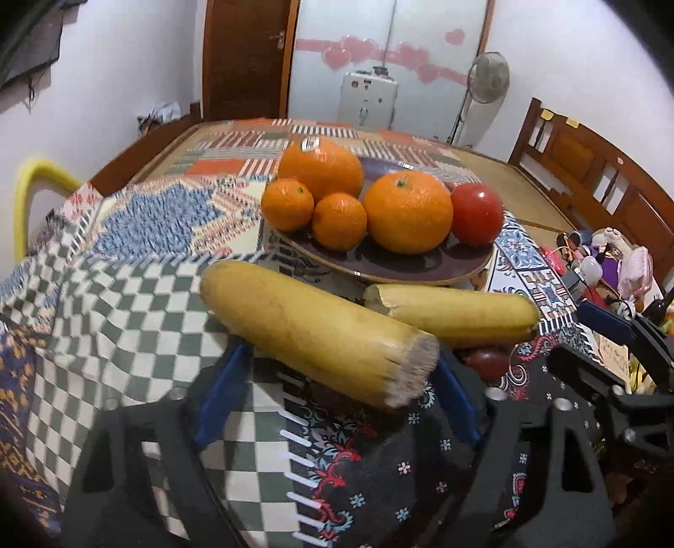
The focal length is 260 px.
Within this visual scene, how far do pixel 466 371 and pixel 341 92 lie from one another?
5.929 ft

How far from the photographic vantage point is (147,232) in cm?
18.5

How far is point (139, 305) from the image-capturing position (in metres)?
0.134

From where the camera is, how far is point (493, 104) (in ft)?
4.482

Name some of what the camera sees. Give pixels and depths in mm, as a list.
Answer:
- dark plate (396,270): 165 mm
- small dark red fruit (487,361): 120 mm
- red tomato (477,215): 164 mm

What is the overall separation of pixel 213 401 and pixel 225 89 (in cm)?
286.0

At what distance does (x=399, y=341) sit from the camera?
0.270 ft

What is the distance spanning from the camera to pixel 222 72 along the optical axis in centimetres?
179.2

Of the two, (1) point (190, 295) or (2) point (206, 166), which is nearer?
(1) point (190, 295)

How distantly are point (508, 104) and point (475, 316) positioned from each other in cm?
202.1

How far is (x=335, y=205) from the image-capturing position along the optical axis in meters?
0.153

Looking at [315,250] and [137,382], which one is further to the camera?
[315,250]

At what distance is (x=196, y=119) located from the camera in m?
0.999

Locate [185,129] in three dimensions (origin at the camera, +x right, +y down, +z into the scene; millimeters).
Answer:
(-700, -657, 909)

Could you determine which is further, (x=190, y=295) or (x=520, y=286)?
(x=520, y=286)

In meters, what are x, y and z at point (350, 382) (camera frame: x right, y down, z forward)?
(0.004, 0.037, 0.082)

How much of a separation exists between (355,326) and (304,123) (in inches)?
49.00

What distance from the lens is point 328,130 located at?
102.6 centimetres
